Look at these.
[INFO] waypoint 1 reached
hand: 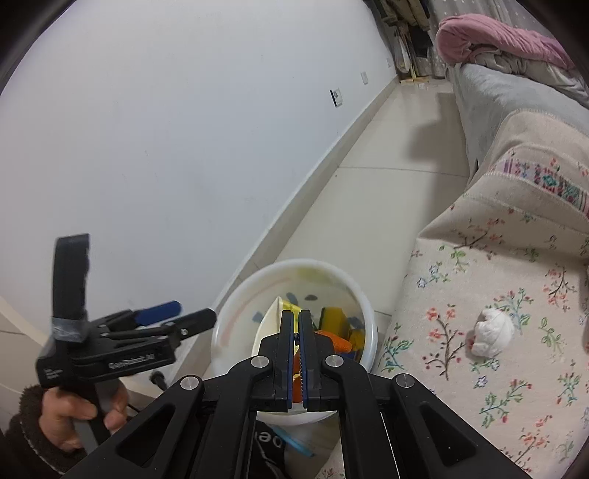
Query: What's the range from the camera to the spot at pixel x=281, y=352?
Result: The depth is 0.087 meters.
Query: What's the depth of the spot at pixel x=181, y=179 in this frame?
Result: Around 0.456 meters.
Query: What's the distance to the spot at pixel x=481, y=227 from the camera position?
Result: Depth: 0.161 meters.
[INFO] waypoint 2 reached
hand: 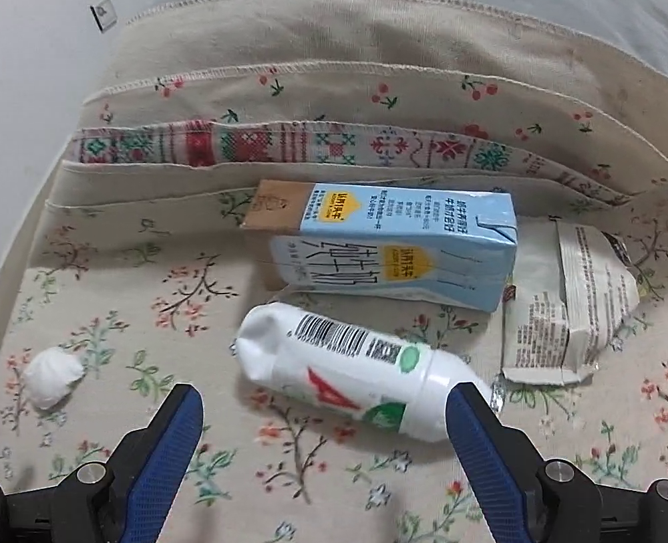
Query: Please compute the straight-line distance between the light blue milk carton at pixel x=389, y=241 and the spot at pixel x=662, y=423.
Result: Estimated: 0.171 meters.
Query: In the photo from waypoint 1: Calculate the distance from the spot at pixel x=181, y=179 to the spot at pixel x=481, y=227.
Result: Best guess: 0.552 meters.
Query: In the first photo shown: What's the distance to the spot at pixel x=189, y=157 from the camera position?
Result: Approximately 0.456 meters.
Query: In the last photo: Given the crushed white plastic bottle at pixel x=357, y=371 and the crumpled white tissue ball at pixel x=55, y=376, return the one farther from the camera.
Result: The crumpled white tissue ball is further away.
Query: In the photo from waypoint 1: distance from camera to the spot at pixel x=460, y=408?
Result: Roughly 0.106 meters.
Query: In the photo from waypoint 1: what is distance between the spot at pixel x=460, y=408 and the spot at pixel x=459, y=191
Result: Around 0.745 meters.
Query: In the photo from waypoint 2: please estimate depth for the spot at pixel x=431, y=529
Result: Maybe 0.150 meters.
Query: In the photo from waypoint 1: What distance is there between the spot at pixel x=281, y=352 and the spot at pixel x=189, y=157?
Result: My estimate is 0.521 meters.
